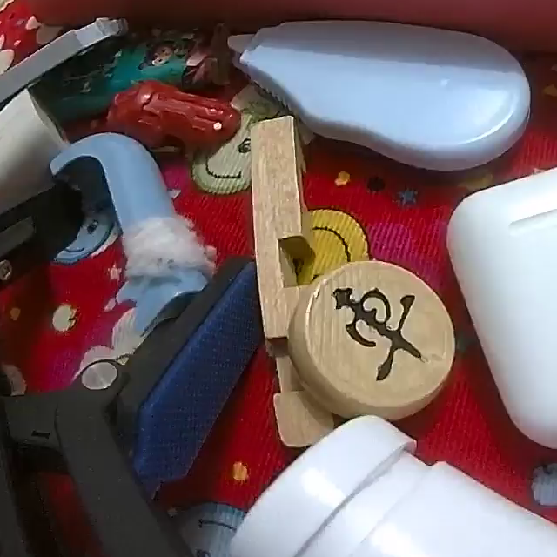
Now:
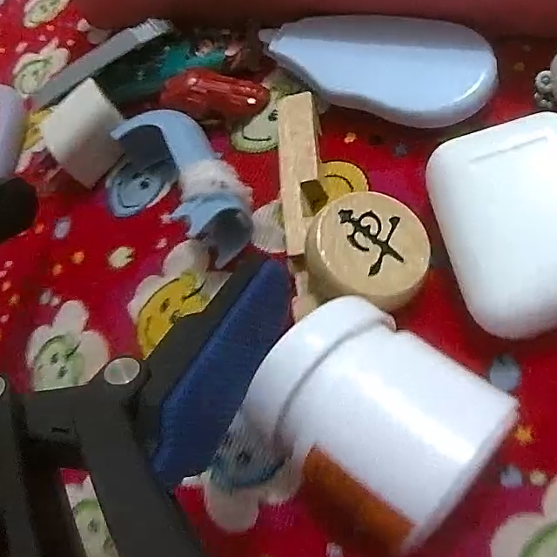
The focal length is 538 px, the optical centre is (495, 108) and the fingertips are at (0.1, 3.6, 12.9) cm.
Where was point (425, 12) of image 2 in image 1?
[435, 20]
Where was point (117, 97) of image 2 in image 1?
[60, 112]
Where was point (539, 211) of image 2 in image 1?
out of view
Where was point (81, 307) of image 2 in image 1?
[19, 376]
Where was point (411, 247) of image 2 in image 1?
[430, 337]
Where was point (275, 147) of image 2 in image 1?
[247, 188]
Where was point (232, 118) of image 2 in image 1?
[194, 147]
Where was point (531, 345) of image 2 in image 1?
out of view
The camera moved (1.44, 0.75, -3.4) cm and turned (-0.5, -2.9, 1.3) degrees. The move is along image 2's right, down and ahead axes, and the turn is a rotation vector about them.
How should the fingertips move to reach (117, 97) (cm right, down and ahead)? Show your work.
Match in image 1: (60, 112)
Lens distortion: too large to triangulate
Depth ≈ 16.9 cm
Right of the camera ≈ -14.5 cm
Down from the camera ≈ -0.4 cm
Offset = (right, down, depth) − fingertips = (-14.5, -0.4, 16.9) − (0.1, 3.6, 12.9) = (-14.6, -4.0, 4.0) cm
Between the fingers? no
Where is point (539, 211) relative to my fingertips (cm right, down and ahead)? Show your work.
Match in image 1: out of view, so can't triangulate
Depth ≈ 12.4 cm
Right of the camera = (x − centre x) × depth ÷ focal length = (539 − 495) × 12.4 ÷ 538 = 1.0 cm
Down from the camera = (y − centre y) × depth ÷ focal length = (211 − 108) × 12.4 ÷ 538 = 2.4 cm
Offset = (right, down, depth) − fingertips = (1.0, 2.4, 12.4) − (0.1, 3.6, 12.9) = (0.9, -1.2, -0.5) cm
Between the fingers? maybe
